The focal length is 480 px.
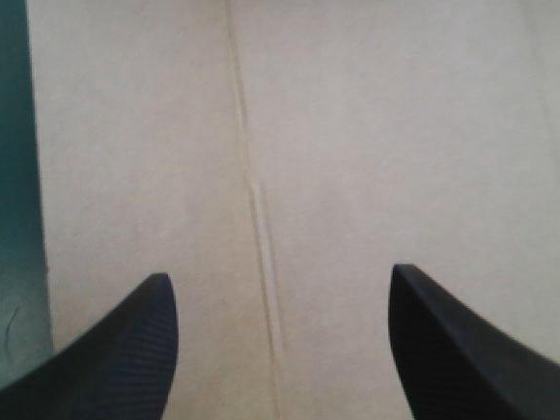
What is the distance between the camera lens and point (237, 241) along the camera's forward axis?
0.846 ft

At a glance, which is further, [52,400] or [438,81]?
[438,81]

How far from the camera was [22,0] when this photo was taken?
10.40 inches

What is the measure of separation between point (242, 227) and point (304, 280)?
0.044 metres

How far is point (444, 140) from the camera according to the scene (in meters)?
0.273

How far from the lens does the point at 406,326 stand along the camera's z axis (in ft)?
0.352

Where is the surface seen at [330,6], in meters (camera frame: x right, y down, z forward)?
(0.030, -0.122, 0.279)

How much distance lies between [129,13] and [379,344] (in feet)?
0.755

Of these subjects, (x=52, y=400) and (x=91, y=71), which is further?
(x=91, y=71)

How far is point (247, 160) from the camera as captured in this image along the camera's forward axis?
263 mm

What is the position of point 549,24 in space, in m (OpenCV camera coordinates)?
(0.164, -0.113, 0.288)

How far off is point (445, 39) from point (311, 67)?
0.083m

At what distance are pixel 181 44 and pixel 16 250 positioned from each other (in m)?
0.141

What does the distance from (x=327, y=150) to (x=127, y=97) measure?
11.5cm

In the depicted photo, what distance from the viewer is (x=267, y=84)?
0.884 feet

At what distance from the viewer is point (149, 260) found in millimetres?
253

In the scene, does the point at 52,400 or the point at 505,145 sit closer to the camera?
the point at 52,400

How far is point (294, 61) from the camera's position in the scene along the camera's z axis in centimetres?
27.2

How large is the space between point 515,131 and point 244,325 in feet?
0.619

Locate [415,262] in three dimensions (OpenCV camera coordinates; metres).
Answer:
(0.074, 0.028, 0.264)

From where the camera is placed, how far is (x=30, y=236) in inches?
9.85
